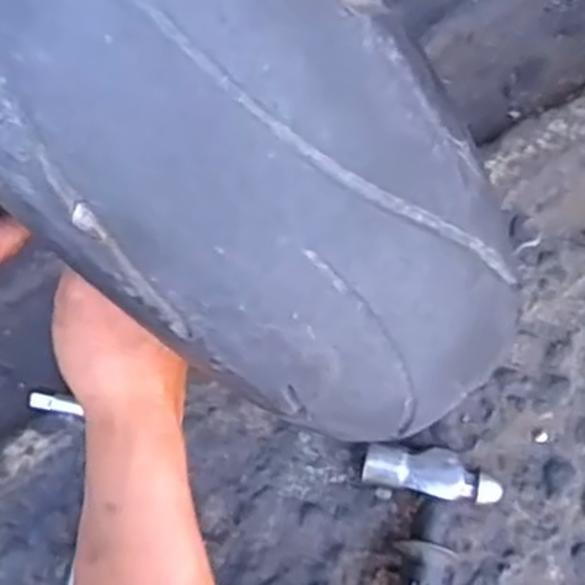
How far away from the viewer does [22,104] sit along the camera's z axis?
8.49 inches

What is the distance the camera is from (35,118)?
8.54 inches

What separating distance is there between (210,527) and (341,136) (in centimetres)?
48.4

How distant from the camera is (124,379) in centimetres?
36.7

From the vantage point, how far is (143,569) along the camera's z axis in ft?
1.141

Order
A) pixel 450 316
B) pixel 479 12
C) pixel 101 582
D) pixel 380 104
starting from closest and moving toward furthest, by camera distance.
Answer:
pixel 380 104 < pixel 450 316 < pixel 101 582 < pixel 479 12

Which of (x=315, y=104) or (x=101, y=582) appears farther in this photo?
(x=101, y=582)

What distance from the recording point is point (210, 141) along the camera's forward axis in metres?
0.225

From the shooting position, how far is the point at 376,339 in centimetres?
28.8

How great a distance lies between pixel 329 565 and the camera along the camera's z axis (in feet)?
2.089

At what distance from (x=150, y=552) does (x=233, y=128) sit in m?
0.203

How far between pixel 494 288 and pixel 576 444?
0.396m

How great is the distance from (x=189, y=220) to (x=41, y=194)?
0.042 metres

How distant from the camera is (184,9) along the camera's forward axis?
8.25 inches

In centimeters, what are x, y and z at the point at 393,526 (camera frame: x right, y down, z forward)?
(7.8, 18.0, 64.4)

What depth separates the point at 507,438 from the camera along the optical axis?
0.670m

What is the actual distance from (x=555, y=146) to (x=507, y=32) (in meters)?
0.152

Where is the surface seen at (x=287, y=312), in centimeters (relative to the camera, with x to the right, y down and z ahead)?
(-0.2, 0.6, 26.5)

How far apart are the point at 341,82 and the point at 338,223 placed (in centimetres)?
4.3

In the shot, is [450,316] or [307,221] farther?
[450,316]

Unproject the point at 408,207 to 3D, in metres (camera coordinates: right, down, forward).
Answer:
(0.037, -0.027, 0.265)

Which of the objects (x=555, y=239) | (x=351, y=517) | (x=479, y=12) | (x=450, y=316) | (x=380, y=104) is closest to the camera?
(x=380, y=104)
